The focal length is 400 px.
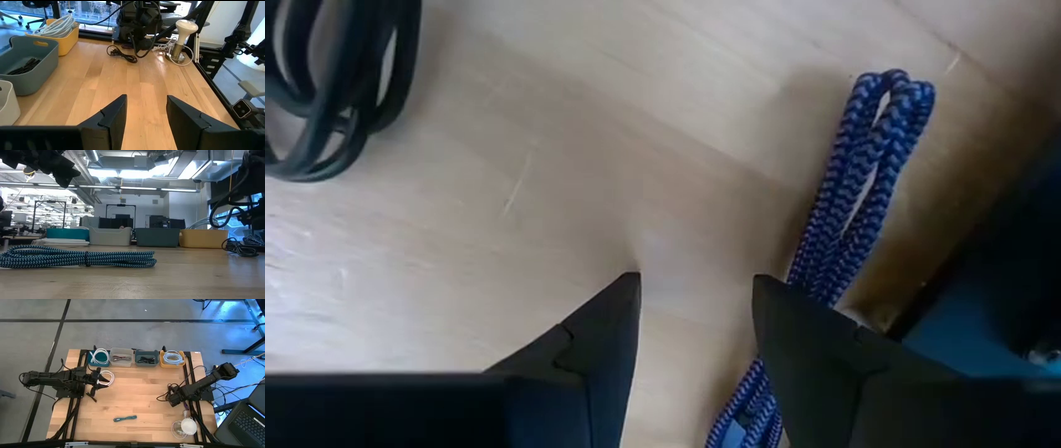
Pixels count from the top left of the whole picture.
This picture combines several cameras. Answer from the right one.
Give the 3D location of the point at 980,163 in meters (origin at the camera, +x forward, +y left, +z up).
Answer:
(0.108, -0.086, 0.016)

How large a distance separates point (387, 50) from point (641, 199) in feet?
0.191

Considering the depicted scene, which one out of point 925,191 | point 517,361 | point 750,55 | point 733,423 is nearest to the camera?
point 517,361

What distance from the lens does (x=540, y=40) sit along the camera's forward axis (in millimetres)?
80

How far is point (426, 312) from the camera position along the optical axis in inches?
3.96

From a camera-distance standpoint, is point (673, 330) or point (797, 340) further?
point (673, 330)

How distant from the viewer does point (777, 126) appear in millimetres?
95

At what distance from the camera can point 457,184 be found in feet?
0.291

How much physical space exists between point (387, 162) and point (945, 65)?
0.128 metres

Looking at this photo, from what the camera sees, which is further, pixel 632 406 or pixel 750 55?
pixel 632 406

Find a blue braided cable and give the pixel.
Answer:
(850, 224)

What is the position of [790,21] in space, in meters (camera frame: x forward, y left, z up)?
(0.086, -0.027, 0.043)

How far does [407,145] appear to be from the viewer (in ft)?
0.276

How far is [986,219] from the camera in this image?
10.1 cm

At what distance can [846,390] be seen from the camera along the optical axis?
63 millimetres

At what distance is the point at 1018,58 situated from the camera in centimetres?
9.7

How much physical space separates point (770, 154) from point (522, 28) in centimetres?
6.1

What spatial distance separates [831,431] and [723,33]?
3.07 inches

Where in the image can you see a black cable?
[334,74]
